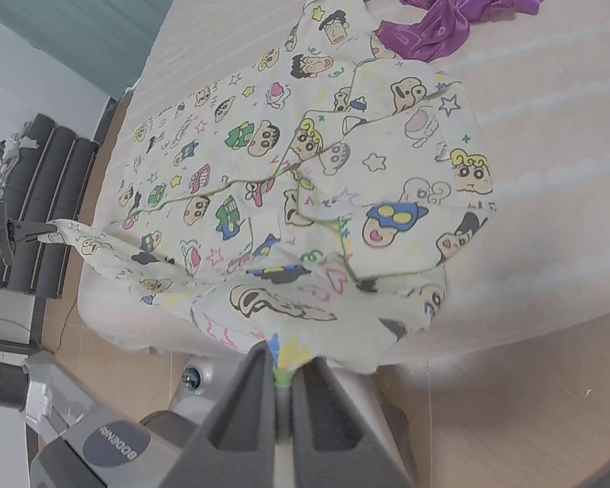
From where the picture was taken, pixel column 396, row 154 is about 10.4 in away.
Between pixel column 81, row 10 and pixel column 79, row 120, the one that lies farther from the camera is pixel column 79, row 120.
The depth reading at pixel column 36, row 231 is 13.0 in.
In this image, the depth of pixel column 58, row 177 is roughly 56.5 in.
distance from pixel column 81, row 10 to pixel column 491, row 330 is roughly 93.7 in
